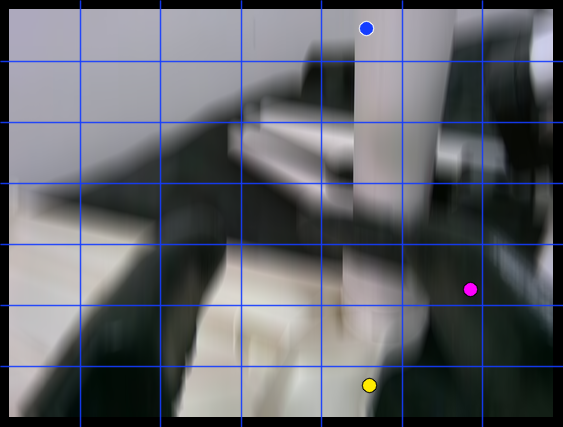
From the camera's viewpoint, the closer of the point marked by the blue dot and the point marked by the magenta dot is the point marked by the magenta dot.
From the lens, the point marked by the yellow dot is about 6.8 inches away.
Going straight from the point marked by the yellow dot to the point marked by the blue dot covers 6.4 inches.
